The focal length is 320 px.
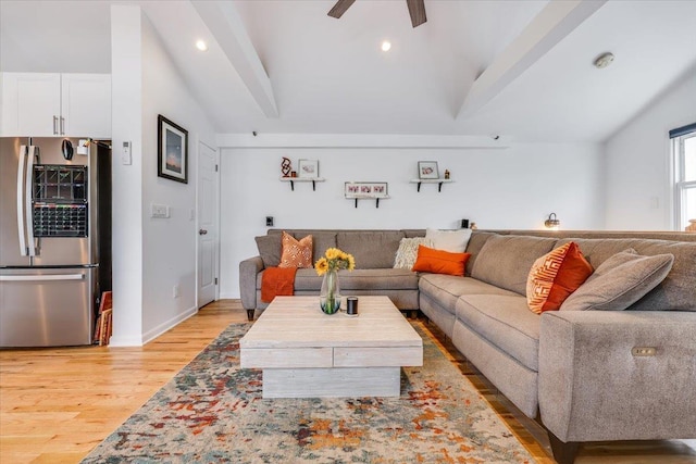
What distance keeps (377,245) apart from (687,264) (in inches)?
108

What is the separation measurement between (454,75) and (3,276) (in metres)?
4.44

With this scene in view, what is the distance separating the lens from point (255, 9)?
2.89 m

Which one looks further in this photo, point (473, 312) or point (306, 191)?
point (306, 191)

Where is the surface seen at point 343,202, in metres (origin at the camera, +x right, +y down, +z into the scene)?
(-0.07, -0.41, 4.44)

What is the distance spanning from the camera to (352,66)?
11.3ft

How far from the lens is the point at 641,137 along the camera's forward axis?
3947mm

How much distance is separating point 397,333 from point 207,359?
56.5 inches

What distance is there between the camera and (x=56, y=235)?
98.4 inches

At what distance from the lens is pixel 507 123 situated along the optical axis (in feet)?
13.5

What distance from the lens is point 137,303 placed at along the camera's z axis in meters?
2.61

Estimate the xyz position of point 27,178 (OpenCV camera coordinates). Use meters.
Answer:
(-2.44, -0.41, 2.46)

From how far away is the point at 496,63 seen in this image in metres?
3.04

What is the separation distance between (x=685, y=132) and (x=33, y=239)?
619 cm

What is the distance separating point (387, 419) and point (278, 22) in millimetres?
3327

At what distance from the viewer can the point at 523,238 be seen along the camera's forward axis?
8.82 ft

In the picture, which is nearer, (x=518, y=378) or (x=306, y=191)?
(x=518, y=378)

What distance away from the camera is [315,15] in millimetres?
2951

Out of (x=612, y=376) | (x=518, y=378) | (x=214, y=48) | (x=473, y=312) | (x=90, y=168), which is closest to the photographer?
(x=612, y=376)

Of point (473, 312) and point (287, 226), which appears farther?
point (287, 226)

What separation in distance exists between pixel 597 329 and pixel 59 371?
310 cm

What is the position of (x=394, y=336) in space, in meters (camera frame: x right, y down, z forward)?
(0.25, 0.56, 1.72)

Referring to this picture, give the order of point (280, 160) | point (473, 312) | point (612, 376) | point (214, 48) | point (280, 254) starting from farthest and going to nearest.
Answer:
1. point (280, 160)
2. point (280, 254)
3. point (214, 48)
4. point (473, 312)
5. point (612, 376)
